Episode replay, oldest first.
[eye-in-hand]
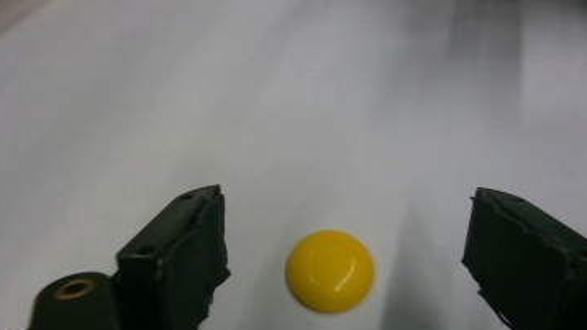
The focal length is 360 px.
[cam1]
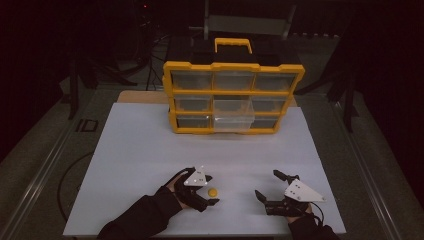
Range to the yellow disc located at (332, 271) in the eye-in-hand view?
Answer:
11.7 cm
